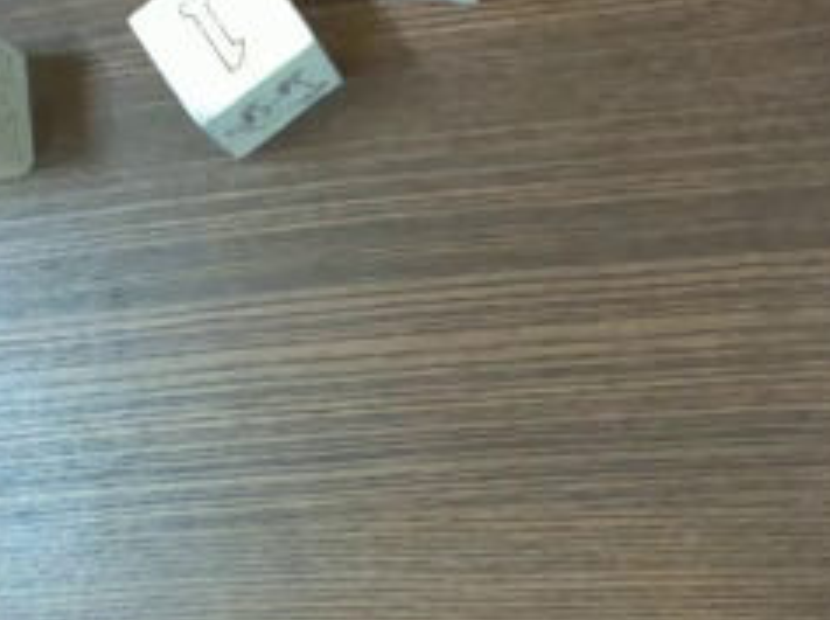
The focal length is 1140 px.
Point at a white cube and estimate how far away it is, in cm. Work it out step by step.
Position in the image: (222, 29)
Opposite edges: (177, 91), (293, 6)
Apparent size = sqrt((293 - 177)**2 + (91 - 6)**2) = 144 px
Real size ~ 2.9 cm
Depth = focal length * real size / apparent size = 1140 * 2.9 / 144 = 23.0 cm
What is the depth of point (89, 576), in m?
0.27
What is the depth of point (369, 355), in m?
0.26
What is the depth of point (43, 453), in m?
0.27
